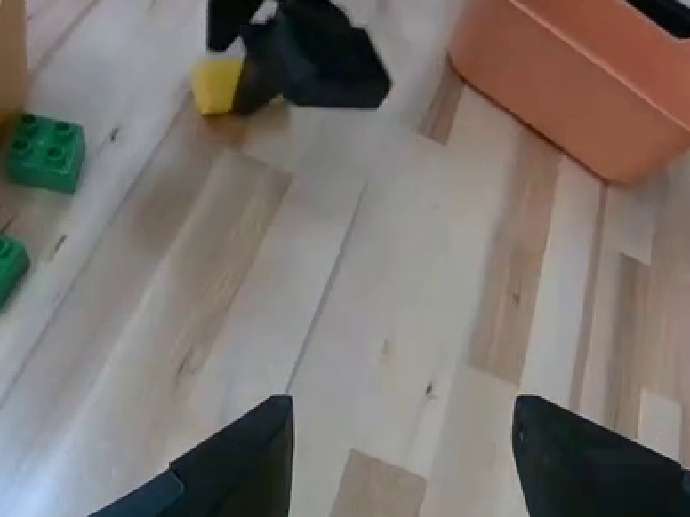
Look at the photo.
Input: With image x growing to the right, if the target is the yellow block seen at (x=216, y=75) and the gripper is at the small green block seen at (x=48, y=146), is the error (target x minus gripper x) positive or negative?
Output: positive
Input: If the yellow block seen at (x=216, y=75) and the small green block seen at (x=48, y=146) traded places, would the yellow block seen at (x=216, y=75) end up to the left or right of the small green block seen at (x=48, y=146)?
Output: left
